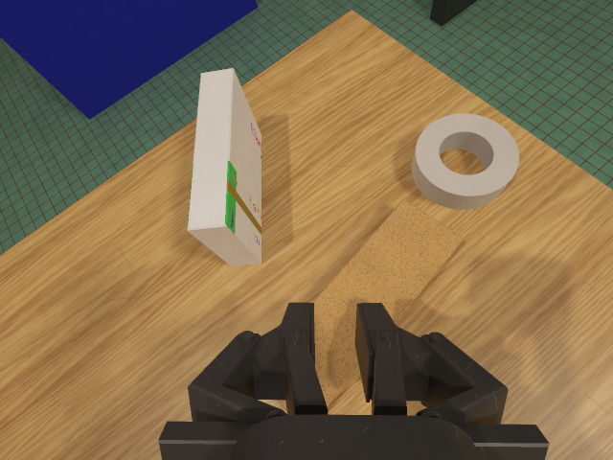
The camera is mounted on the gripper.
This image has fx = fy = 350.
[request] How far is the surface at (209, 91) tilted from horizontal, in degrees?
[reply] Approximately 0°
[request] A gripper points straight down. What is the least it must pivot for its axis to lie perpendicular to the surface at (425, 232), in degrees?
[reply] Approximately 0°
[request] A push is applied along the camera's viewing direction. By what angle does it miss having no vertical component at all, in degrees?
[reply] Approximately 66°
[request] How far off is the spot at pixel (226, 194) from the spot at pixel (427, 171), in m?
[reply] Approximately 0.12m
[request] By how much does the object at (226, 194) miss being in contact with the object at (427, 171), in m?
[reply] Approximately 0.11m
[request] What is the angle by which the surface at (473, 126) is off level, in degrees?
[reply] Approximately 1°
